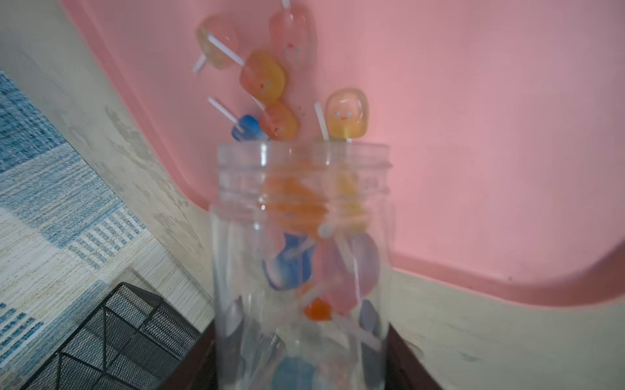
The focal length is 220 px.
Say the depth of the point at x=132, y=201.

0.368 meters

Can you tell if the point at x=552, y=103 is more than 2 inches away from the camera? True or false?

True

